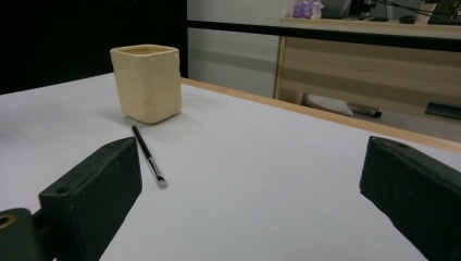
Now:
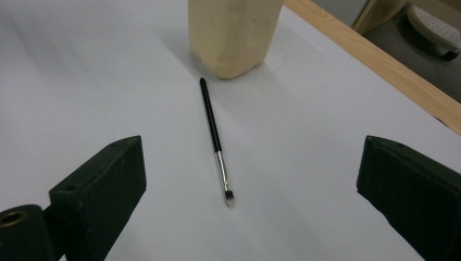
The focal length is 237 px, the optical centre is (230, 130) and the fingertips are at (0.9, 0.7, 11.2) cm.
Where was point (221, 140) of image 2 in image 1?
[151, 152]
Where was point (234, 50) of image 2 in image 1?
[151, 95]
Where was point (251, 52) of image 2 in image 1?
[167, 99]
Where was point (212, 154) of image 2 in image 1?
[144, 161]
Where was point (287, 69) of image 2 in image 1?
[202, 113]
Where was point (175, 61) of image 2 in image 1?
[110, 122]
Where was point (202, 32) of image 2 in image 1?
[127, 91]
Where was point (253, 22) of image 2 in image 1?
[160, 74]
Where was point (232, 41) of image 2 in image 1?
[148, 88]
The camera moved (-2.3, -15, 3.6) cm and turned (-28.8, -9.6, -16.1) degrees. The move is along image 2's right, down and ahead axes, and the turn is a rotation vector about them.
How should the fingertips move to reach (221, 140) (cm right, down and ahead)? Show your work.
In image 1: (151, 152)
Lens distortion: small
Corrected for the turn = (151, 152) rotated by (28.8, 9.6, 16.1) degrees = (202, 10)
Disparity in y = 10 - 140 = -130 px
Pixels from centre = 10 - 130 = -120 px
Depth = (focal length * move down - pixels from centre * move ahead) / disparity = (237 * (-15) - (-120) * 3.6) / (-130) = (-3555 - (-432)) / (-130) = -3123 / (-130) = 24.0 cm
Right of the camera = (x - centre x) * depth / focal length = (221 - 230) * 24.0 / 237 = -0.9 cm
Down from the camera = (y - centre y) * depth / focal length = (140 - 130) * 24.0 / 237 = 1.0 cm
From the fingertips = (right, down, depth) - fingertips = (-0.9, 1.0, 24.0) - (0.9, 0.7, 11.2) = (-1.8, 0.3, 12.8) cm
Between the fingers? no
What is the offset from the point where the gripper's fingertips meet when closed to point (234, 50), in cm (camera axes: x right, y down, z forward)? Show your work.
In image 1: (151, 95)
Lens distortion: small
Corrected for the turn = (151, 95) rotated by (28.8, 9.6, 16.1) degrees = (214, -65)
Disparity in y = -65 - 50 = -115 px
Pixels from centre = -65 - 130 = -195 px
Depth = (focal length * move down - pixels from centre * move ahead) / disparity = (237 * (-15) - (-195) * 3.6) / (-115) = (-3555 - (-702)) / (-115) = -2853 / (-115) = 24.8 cm
Right of the camera = (x - centre x) * depth / focal length = (234 - 230) * 24.8 / 237 = 0.4 cm
Down from the camera = (y - centre y) * depth / focal length = (50 - 130) * 24.8 / 237 = -8.4 cm
From the fingertips = (right, down, depth) - fingertips = (0.4, -8.4, 24.8) - (0.9, 0.7, 11.2) = (-0.5, -9.1, 13.6) cm
Between the fingers? no
